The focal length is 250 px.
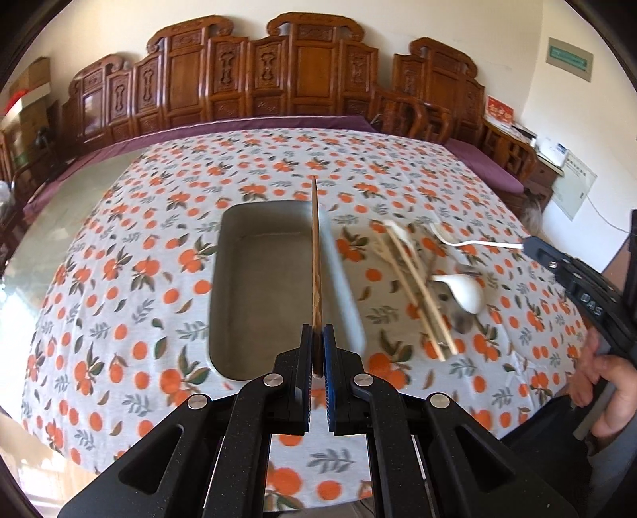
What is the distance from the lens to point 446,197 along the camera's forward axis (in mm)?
455

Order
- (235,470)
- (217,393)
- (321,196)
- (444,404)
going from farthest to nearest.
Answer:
(321,196) > (217,393) > (444,404) > (235,470)

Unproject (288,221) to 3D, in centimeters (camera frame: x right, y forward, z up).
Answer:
(-3.8, 31.2, 6.4)

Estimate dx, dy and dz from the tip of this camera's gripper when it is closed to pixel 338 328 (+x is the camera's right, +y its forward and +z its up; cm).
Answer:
(2.0, 11.2, -2.3)

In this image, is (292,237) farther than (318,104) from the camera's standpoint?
No

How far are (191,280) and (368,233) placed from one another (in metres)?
0.25

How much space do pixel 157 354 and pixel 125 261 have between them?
0.17 m

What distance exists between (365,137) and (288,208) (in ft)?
1.64

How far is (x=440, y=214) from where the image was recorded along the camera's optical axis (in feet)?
1.34

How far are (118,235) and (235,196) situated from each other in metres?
0.22

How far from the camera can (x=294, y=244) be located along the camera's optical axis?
1.038 feet

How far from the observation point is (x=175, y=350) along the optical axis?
0.21 meters

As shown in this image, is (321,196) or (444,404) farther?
(321,196)

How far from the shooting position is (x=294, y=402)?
7.1 cm

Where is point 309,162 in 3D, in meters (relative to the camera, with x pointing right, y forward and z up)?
(-0.019, 0.483, 0.229)

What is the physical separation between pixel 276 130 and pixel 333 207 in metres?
0.41

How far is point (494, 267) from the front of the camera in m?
0.33

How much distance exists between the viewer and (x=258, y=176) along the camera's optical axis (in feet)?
1.41

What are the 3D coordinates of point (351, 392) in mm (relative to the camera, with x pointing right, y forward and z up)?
(11, 75, -41)

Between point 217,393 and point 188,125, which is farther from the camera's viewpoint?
point 188,125

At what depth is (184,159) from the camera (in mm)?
481

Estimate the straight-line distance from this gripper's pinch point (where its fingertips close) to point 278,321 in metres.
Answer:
0.12

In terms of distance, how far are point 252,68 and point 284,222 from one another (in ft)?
3.95

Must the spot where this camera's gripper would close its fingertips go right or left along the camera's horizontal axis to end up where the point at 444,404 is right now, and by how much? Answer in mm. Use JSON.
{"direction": "right", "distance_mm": 40}

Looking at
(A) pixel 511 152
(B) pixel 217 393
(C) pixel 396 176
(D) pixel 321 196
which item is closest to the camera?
(B) pixel 217 393

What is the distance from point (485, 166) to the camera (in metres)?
0.94

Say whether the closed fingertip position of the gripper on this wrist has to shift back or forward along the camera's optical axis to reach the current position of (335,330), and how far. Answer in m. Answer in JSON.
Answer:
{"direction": "forward", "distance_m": 0.111}
